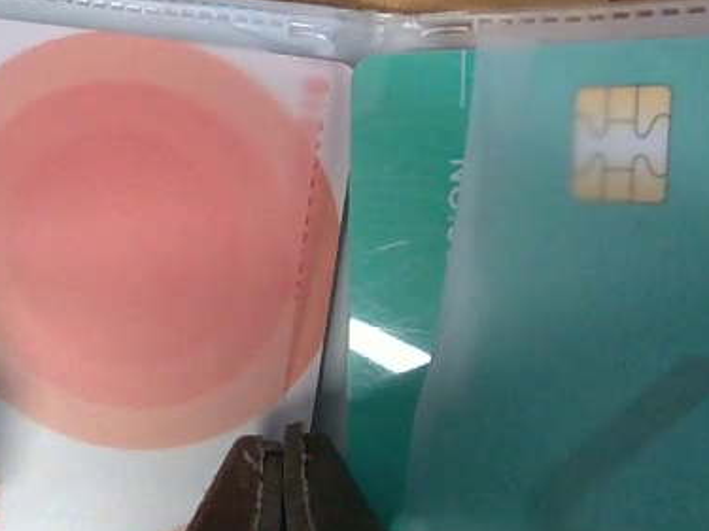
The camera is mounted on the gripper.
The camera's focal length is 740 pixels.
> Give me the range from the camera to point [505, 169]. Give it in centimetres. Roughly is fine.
Its depth is about 8 centimetres.
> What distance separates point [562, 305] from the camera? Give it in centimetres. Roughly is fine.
Roughly 8 centimetres.
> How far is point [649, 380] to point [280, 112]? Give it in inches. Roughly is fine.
Around 2 inches, point to point.
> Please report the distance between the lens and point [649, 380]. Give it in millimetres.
Its depth is about 74 millimetres.
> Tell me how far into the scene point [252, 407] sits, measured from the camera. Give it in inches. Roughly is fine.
Approximately 4 inches.
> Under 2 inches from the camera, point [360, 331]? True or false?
false
